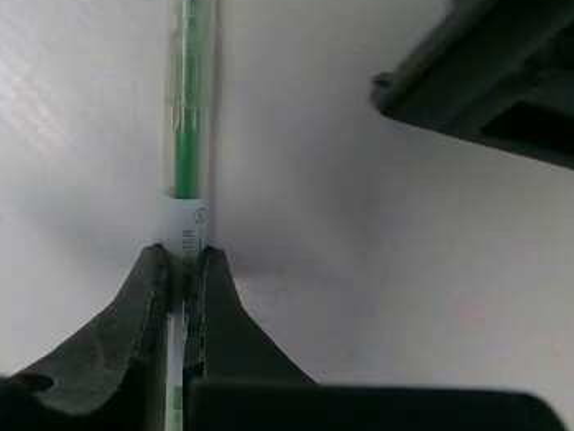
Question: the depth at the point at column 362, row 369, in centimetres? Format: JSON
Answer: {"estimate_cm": 16.5}

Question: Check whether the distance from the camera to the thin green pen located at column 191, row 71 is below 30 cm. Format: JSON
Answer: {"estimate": true}

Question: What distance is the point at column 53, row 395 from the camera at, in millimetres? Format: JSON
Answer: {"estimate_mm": 67}

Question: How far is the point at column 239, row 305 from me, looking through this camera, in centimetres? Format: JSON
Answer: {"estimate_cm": 10.7}

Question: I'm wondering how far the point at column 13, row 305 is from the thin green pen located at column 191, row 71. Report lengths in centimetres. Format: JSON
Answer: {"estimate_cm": 7.3}

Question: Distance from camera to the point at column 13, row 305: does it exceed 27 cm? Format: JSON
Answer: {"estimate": false}

